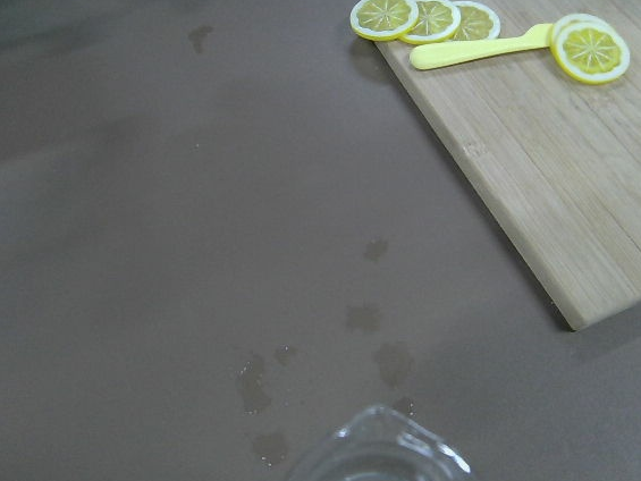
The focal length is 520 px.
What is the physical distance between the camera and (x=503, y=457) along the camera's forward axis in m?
0.30

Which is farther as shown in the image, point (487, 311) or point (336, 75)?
point (336, 75)

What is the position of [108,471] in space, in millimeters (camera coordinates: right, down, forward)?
(-124, 135, 307)

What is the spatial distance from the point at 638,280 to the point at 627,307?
21 mm

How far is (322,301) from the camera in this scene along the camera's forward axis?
0.35 m

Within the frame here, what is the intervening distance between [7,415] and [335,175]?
26.9 centimetres

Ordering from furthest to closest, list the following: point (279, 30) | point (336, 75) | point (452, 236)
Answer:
point (279, 30), point (336, 75), point (452, 236)

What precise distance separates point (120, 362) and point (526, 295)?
26.8cm

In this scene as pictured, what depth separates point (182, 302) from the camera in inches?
14.02

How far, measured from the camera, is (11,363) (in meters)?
0.34

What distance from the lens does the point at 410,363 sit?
1.078 feet

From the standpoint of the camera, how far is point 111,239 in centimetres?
38.1

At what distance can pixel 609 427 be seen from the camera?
1.001 feet

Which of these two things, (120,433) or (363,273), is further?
(363,273)

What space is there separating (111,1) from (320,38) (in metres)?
0.21

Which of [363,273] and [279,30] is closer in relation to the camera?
[363,273]

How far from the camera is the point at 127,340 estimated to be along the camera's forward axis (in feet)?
1.13

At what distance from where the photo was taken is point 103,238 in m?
0.38

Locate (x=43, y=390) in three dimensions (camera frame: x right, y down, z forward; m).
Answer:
(-0.174, 0.095, 0.331)

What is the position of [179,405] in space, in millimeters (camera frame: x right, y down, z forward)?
(-86, 101, 323)

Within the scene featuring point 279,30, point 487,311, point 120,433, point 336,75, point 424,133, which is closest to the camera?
point 120,433

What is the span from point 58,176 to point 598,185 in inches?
15.79

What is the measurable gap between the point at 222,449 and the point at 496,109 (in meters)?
0.31
